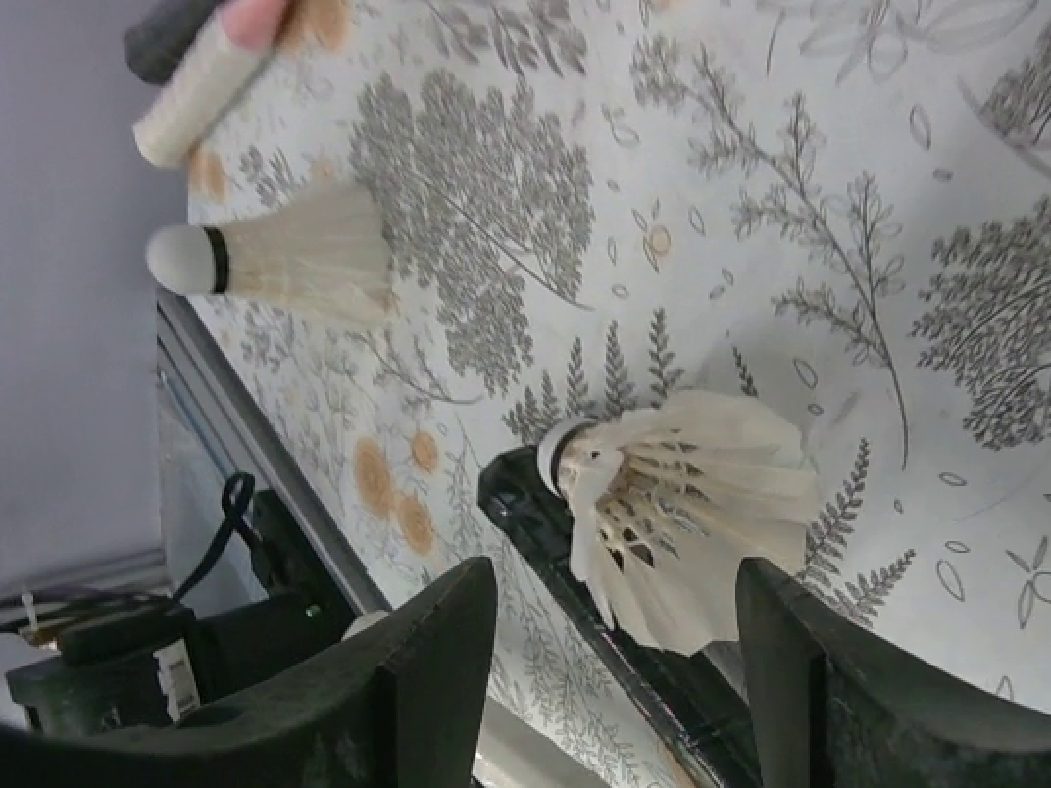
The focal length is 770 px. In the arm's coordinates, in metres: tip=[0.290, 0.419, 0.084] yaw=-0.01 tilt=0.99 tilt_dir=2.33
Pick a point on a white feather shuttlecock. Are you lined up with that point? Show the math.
White feather shuttlecock: at (697, 485)
Spot straight below the gripper: (813, 511)
Offset right in the picture ≈ -0.028 m
Offset up in the picture ≈ 0.005 m
Picture right, in the arm's axes = (cos(yaw), sin(yaw)) = (cos(-0.01), sin(-0.01)) = (1.000, -0.010)
Picture up, in the arm's axes = (-sin(yaw), cos(yaw)) = (0.010, 1.000)
Move = offset right · picture right + offset up · picture up = -0.028 · (1.000, -0.010) + 0.005 · (0.010, 1.000) = (-0.028, 0.005) m
Target = tip + move = (0.290, 0.419) + (-0.028, 0.005) = (0.262, 0.424) m
Length of the move = √((-0.028)² + 0.005²) = 0.028 m
Lined up (within 0.02 m)? 0.028 ≥ 0.02, so no
